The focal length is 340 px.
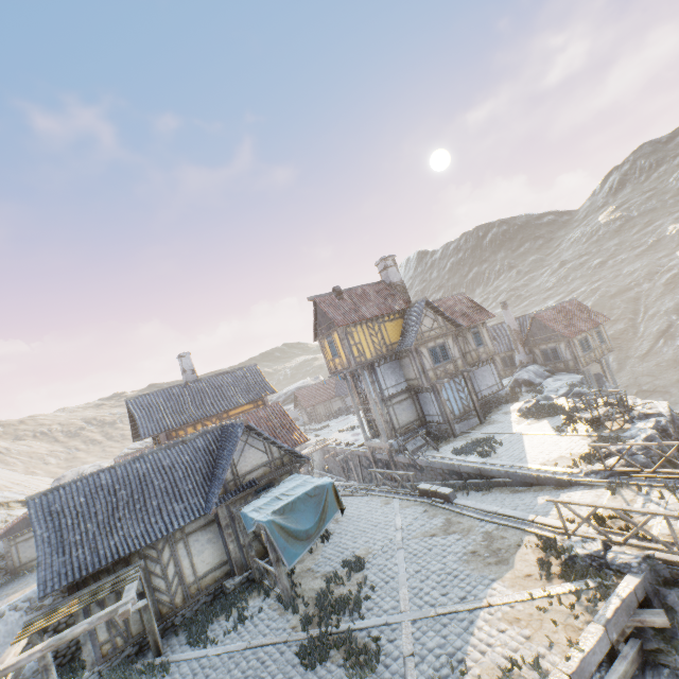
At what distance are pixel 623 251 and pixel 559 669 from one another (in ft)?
308

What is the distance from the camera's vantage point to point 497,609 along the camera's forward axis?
8812mm

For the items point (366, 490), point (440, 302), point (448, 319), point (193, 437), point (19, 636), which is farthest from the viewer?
point (440, 302)

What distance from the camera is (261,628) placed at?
36.5ft

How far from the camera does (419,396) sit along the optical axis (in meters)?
26.1

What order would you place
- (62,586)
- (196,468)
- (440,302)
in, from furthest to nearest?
(440,302) → (196,468) → (62,586)

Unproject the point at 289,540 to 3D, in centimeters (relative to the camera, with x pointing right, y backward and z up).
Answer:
(-179, -1204, -713)

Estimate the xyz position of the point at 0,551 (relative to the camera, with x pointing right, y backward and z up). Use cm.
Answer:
(-2624, -2628, -1638)

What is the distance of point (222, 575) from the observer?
46.4 ft

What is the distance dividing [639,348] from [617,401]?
4327 cm

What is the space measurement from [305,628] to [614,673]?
25.4ft

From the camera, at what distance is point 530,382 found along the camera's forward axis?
29.6m

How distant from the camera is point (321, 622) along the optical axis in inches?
413

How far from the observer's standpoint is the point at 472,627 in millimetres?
8531

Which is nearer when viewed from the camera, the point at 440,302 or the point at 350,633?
the point at 350,633

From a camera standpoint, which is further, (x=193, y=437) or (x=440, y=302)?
(x=440, y=302)

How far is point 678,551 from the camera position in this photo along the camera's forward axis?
8219 millimetres

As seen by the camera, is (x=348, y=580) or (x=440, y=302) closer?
(x=348, y=580)

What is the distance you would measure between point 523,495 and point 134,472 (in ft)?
55.2

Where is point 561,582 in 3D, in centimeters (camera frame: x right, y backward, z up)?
(585, -894, -641)

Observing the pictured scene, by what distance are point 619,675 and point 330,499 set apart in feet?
29.0

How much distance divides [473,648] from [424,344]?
1824 cm

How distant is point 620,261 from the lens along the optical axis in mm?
72438
